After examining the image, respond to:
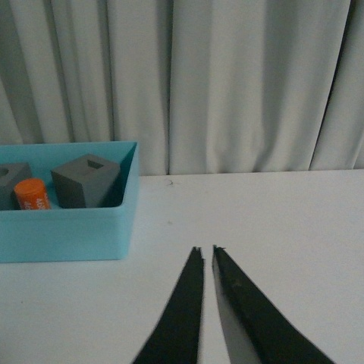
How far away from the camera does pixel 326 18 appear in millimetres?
520

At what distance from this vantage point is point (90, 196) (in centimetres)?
51.6

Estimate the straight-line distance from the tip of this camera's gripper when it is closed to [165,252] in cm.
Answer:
38.9

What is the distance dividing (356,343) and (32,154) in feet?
2.025

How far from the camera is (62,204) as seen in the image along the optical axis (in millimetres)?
565

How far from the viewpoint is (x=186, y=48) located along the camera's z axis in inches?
20.98

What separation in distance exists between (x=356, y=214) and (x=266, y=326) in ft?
1.913

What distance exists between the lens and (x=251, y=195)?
62.3 cm

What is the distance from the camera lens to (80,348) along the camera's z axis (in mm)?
339

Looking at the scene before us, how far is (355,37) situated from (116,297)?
22.99 inches

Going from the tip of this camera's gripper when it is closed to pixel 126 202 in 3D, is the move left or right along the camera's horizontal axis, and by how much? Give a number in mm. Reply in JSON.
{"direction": "left", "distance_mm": 81}

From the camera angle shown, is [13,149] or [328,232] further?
[13,149]

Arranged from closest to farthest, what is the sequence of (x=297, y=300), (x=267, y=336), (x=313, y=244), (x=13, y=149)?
(x=267, y=336), (x=297, y=300), (x=313, y=244), (x=13, y=149)

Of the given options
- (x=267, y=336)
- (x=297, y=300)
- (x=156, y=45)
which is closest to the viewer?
(x=267, y=336)

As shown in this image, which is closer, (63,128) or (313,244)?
(313,244)

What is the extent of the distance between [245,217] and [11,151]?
1.586ft

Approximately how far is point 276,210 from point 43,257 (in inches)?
16.25

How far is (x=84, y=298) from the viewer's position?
1.309 ft

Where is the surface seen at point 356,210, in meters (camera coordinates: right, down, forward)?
(0.328, 0.053, 0.575)

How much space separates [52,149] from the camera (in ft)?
1.981

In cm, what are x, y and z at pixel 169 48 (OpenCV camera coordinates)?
(-2.3, -24.6, 55.7)

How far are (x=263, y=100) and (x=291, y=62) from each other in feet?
0.287

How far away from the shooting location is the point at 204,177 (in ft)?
2.246

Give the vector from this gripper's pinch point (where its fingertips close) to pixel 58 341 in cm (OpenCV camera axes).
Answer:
(-15.0, 16.5, 24.5)

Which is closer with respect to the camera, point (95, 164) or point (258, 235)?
point (258, 235)

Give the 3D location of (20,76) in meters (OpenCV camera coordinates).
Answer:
(-0.312, -0.205, 0.571)

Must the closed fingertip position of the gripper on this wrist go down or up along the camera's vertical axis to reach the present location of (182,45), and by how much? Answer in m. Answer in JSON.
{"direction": "up", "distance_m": 0.263}
